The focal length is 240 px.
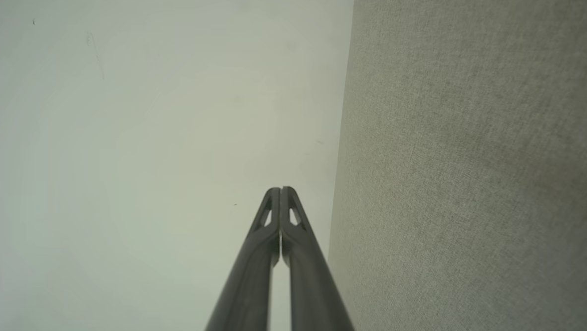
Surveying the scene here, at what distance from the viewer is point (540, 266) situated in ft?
0.40

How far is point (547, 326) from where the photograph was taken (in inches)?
4.52

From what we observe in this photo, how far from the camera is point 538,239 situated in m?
0.13

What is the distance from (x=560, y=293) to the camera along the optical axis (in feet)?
0.37
